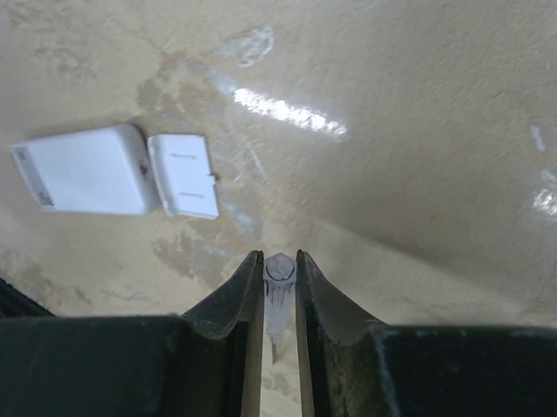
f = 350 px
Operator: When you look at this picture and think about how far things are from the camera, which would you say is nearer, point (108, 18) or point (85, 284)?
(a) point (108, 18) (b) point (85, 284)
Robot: (a)
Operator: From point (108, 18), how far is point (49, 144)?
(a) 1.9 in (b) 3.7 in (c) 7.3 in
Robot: (b)
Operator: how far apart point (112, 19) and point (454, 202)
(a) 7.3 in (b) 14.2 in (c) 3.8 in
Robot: (a)
